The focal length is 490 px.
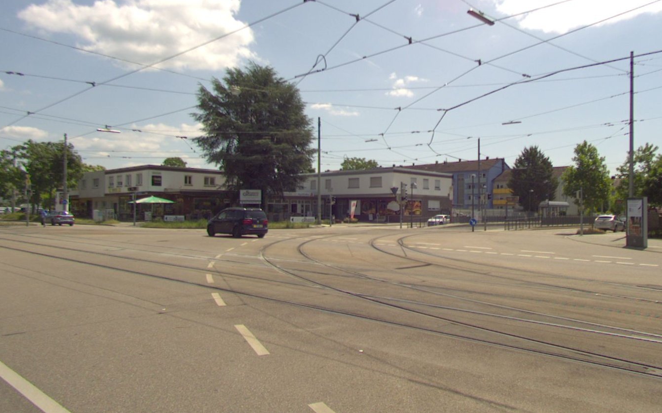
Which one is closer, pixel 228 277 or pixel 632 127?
pixel 228 277

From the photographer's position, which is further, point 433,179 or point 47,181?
point 47,181

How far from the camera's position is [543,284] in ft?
32.8

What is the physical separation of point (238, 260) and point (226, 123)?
4204cm

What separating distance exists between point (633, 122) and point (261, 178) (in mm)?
38809

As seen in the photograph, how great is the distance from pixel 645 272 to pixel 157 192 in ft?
201

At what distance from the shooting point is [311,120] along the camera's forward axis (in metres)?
60.5

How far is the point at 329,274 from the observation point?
38.2ft

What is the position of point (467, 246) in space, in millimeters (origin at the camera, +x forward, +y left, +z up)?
(22470, -6342, -1817)

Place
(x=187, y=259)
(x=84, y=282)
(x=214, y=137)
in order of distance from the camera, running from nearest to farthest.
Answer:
1. (x=84, y=282)
2. (x=187, y=259)
3. (x=214, y=137)

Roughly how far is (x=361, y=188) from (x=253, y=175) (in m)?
14.8

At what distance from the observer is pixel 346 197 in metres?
69.9

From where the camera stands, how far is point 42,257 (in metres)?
16.6

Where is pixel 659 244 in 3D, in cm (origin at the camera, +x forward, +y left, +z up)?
(2278, -1606, -183)

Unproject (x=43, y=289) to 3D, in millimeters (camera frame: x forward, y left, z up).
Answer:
(9671, 5240, -1467)

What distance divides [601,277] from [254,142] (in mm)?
46334

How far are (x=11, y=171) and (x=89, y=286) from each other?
73742 millimetres

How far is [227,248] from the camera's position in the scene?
2044cm

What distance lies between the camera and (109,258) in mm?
16267

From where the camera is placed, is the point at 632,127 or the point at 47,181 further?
the point at 47,181

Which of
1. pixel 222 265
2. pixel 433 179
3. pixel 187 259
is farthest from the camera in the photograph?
pixel 433 179

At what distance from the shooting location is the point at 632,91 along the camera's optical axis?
3106cm

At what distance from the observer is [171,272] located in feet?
40.6
